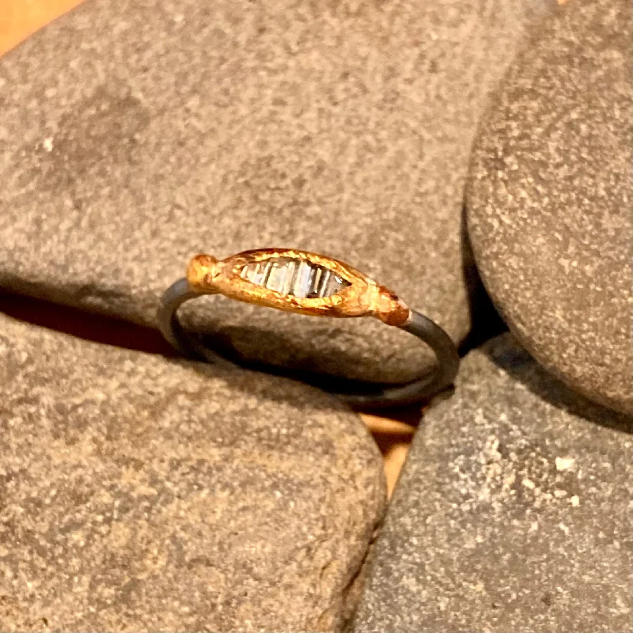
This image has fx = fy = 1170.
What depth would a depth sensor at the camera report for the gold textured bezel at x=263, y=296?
73 mm.
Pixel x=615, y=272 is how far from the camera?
78 mm.
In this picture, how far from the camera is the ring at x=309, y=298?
73 mm.
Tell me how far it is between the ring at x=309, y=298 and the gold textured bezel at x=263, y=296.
3 mm.
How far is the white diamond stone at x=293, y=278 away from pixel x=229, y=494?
18 mm.
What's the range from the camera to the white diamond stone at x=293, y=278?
74 mm.
